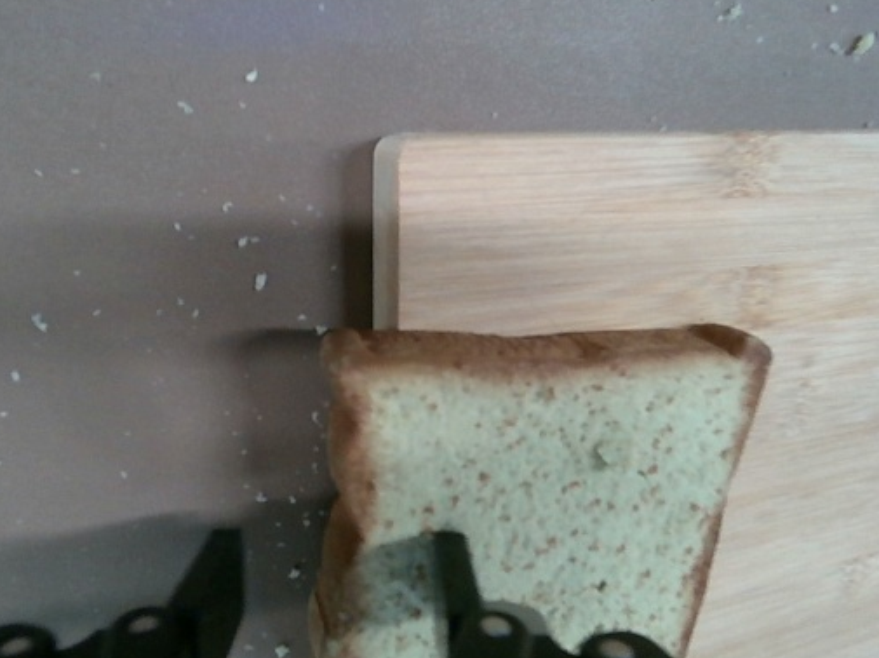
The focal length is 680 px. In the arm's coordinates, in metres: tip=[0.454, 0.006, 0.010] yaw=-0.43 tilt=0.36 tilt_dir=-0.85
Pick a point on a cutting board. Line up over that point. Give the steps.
Cutting board: pixel (660, 237)
Going straight down, the gripper lands at: (339, 570)
Gap right in the image ≈ 0.088 m
Gap up in the image ≈ 0.077 m
Image right, in the arm's axes = (cos(yaw), sin(yaw)) = (cos(-0.43), sin(-0.43)) = (0.909, -0.417)
Image up, in the arm's axes = (-sin(yaw), cos(yaw)) = (0.417, 0.909)
Move = gap right * image right + gap up * image up = 0.088 * (0.909, -0.417) + 0.077 * (0.417, 0.909) = (0.112, 0.033) m
Goal = tip + move = (0.454, 0.006) + (0.112, 0.033) = (0.566, 0.039) m
Distance to move = sqrt(0.112^2 + 0.033^2) = 0.117 m
Lined up to begin with (within 0.02 m)? 0.117 >= 0.02, so no
